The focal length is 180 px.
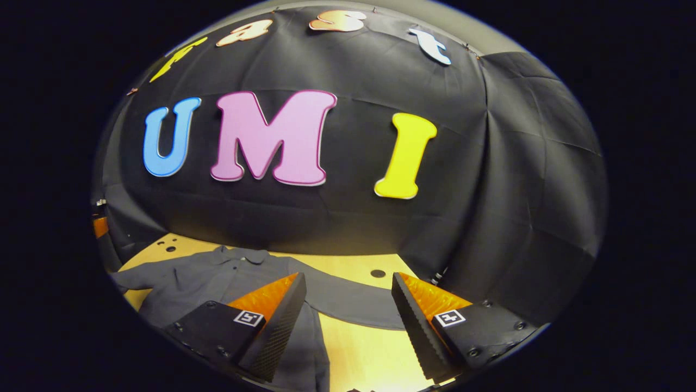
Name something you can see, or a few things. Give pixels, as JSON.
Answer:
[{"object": "table", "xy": [370, 349]}]

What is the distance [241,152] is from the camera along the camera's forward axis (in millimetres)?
415

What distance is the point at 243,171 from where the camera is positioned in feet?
1.435

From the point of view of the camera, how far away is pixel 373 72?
409 mm

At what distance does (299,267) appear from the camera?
20.20 inches

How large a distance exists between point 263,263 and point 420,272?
2.238ft

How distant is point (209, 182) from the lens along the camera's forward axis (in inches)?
16.48

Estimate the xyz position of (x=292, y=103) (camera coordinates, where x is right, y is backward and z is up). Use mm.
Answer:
(-157, -397, 307)

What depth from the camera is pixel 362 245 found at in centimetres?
63.6

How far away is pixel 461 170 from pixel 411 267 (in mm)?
538

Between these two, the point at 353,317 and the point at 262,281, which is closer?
the point at 353,317

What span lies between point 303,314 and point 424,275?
0.632m

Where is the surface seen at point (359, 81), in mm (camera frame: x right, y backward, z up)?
(32, -415, 408)

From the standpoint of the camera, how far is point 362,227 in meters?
0.597

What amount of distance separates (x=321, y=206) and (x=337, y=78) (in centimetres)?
45.7

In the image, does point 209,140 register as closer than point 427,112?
Yes

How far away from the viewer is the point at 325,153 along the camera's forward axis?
47.7cm
